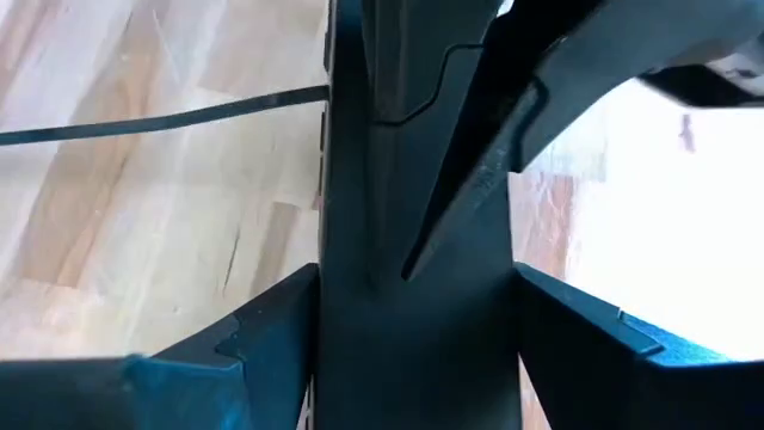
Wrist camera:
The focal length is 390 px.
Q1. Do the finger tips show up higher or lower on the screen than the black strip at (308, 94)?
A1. Lower

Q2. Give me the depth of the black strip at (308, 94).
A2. Around 170 mm

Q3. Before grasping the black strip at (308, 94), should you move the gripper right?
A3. No

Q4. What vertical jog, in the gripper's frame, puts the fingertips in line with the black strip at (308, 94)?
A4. Up by 45 mm

